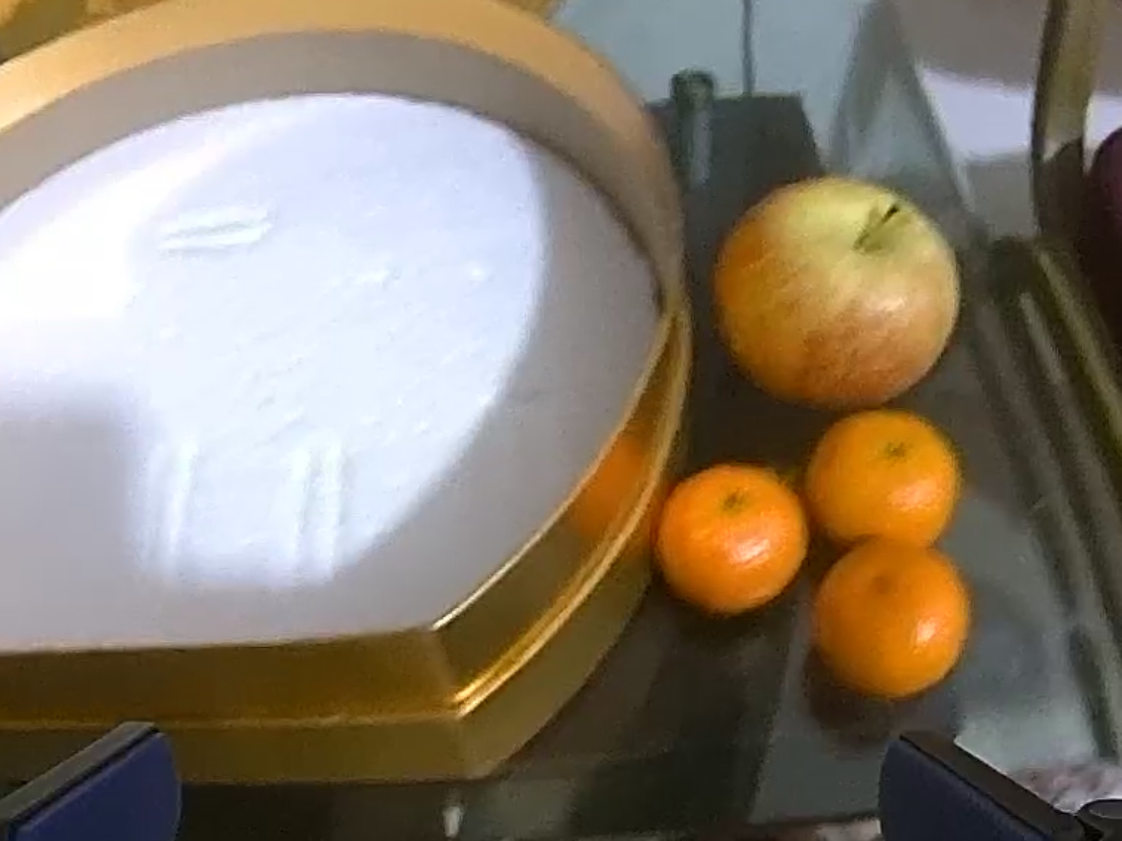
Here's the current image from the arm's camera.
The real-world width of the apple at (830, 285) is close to 3.1 inches.
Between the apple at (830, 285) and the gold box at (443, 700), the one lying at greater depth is the apple.
